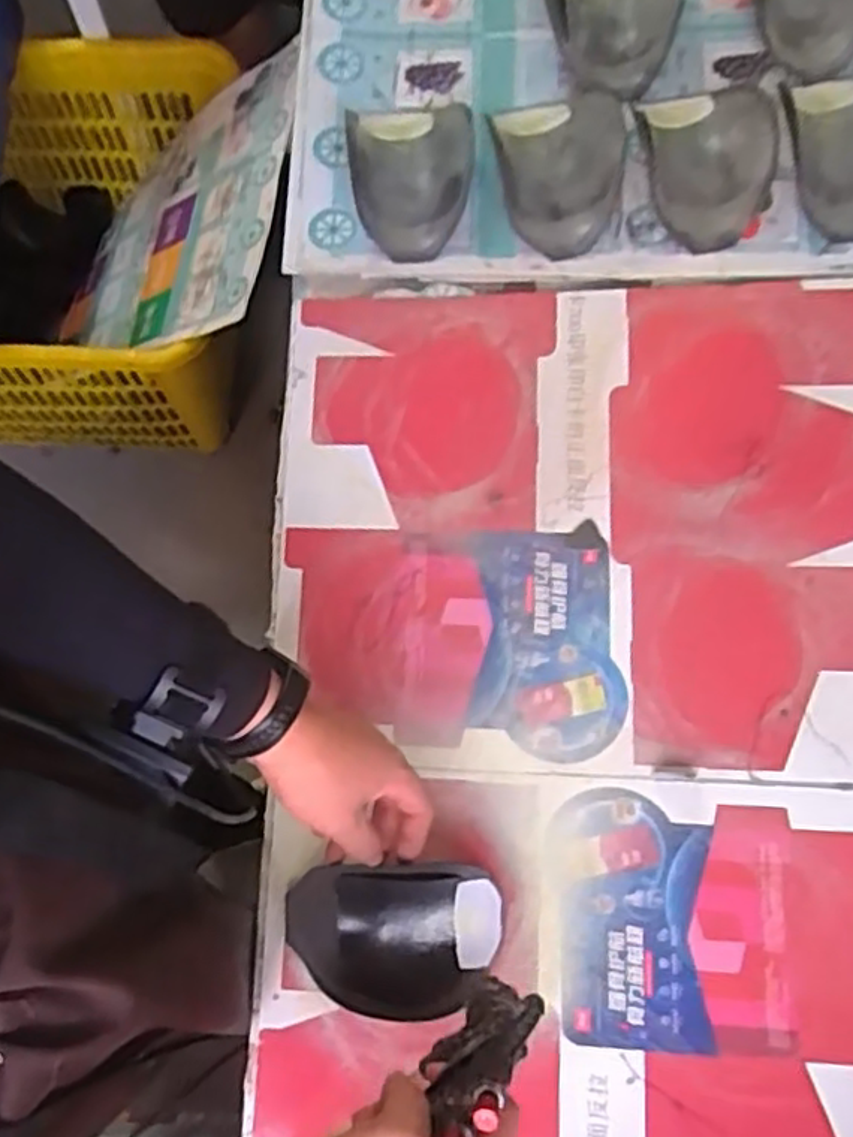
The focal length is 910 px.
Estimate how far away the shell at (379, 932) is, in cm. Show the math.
Endpoints: (285, 942), (501, 942)
Real span ≈ 14.7 cm
Apparent span = 501 - 285 = 216 px
Depth = focal length × real span / apparent span = 910 × 14.7 / 216 = 61.9 cm
